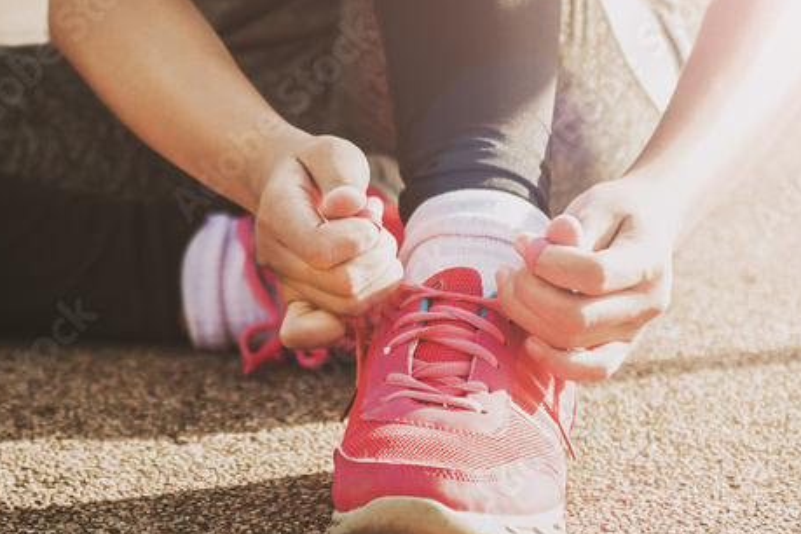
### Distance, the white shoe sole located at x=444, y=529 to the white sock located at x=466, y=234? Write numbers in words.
one hundred thirty-one millimetres

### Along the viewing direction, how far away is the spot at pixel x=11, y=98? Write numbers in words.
nine hundred sixty-nine millimetres

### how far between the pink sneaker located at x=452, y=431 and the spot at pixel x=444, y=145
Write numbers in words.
one hundred thirty-seven millimetres

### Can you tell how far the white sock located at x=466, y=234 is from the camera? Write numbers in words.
seven hundred two millimetres

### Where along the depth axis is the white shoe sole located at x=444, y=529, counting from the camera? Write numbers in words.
six hundred fifty-nine millimetres

